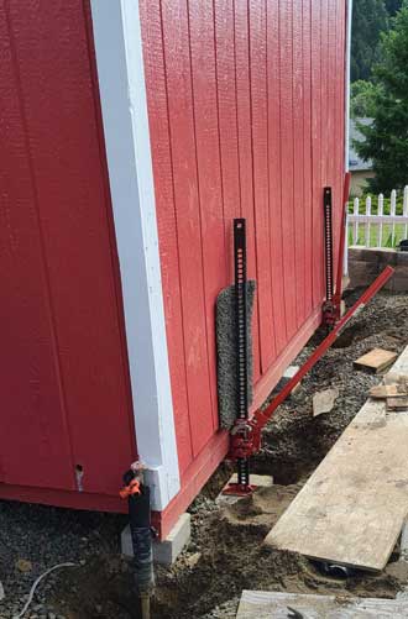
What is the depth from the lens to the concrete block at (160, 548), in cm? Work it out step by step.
Opposite edges: (121, 552), (190, 536)
Physical size across the line of sight ≈ 31.4 cm
Size in pixels = √((190 - 121)² + (552 - 536)²) = 71 px
Focal length ≈ 620 px
Depth = focal length × physical size / size in pixels = 620 × 31.4 / 71 = 274.2 cm
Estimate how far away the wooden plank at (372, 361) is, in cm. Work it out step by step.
Opposite edges: (353, 364), (396, 353)
Physical size across the line of sight ≈ 34.5 cm
Size in pixels = √((396 - 353)² + (364 - 353)²) = 44 px
Depth = focal length × physical size / size in pixels = 620 × 34.5 / 44 = 486.1 cm
